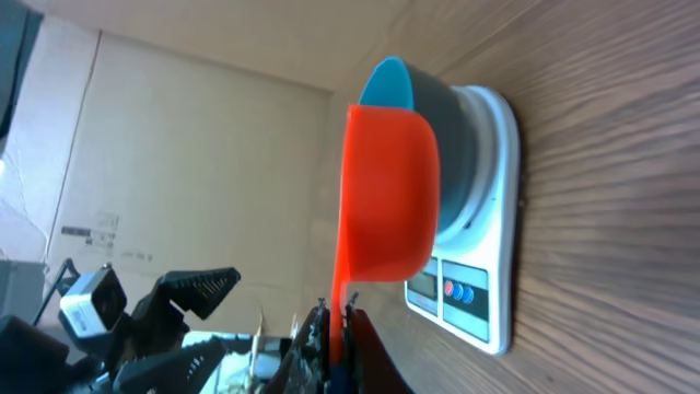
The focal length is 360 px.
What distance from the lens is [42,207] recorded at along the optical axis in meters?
0.92

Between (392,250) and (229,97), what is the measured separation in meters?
1.03

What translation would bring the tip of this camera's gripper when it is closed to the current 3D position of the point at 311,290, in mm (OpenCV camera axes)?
(-95, 218, 845)

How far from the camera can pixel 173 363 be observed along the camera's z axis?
0.28 meters

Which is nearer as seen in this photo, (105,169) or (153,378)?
(153,378)

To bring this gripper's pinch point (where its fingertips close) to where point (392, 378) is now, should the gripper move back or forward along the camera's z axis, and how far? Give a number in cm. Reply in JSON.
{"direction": "back", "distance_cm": 3.6}

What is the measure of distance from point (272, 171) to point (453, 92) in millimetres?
856

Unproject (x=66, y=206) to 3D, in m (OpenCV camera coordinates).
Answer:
(-0.745, 0.030, 0.933)

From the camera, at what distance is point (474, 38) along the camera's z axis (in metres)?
0.37

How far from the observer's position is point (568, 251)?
228 mm

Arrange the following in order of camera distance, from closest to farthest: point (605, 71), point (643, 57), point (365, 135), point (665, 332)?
point (365, 135) < point (665, 332) < point (643, 57) < point (605, 71)

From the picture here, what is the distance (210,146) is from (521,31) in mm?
900

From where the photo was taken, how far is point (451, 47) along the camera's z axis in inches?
16.22

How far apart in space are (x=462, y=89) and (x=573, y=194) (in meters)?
0.12

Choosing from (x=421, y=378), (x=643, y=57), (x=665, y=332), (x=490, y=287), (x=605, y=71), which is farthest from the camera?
(x=421, y=378)

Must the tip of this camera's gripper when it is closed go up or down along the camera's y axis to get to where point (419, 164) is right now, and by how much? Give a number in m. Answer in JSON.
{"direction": "up", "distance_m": 0.043}

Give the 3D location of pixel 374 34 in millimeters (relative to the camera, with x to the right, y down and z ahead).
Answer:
(53, -311, 688)

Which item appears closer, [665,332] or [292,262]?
[665,332]

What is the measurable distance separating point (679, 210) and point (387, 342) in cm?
35.9

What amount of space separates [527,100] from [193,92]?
94.5 centimetres

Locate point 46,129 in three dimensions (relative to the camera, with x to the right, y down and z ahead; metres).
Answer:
(-0.783, -0.170, 0.916)

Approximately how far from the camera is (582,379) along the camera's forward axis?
207mm

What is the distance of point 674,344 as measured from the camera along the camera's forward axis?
0.17 m

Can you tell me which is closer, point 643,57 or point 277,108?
point 643,57

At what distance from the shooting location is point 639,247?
0.616ft

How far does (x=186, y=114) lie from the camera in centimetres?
99.8

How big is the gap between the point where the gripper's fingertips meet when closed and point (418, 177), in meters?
0.04
